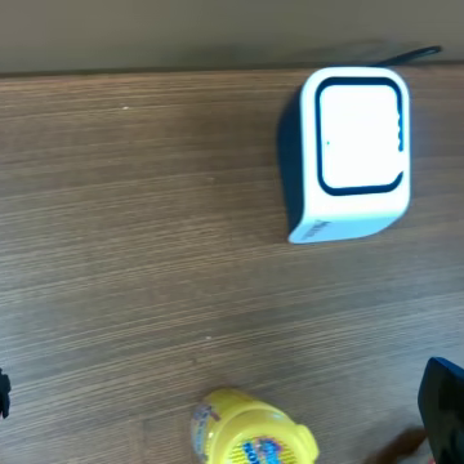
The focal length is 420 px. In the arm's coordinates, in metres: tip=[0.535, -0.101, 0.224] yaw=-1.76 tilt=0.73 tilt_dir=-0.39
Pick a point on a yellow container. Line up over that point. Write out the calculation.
Yellow container: pixel (244, 432)
Where the gripper would land: (154, 354)
Gap right in the picture ≈ 0.044 m
Gap up in the picture ≈ -0.037 m
Picture right, in the arm's axes = (cos(yaw), sin(yaw)) = (cos(-1.76), sin(-1.76)) = (-0.188, -0.982)
Picture up, in the arm's axes = (-sin(yaw), cos(yaw)) = (0.982, -0.188)
Move = gap right × picture right + gap up × picture up = 0.044 × (-0.188, -0.982) + (-0.037) × (0.982, -0.188) = (-0.045, -0.036) m
New position = tip + move = (0.535, -0.101) + (-0.045, -0.036) = (0.490, -0.137) m
Length of the move = √((-0.045)² + (-0.036)²) = 0.058 m
Lined up before moving (within 0.02 m)? 0.058 ≥ 0.02, so no
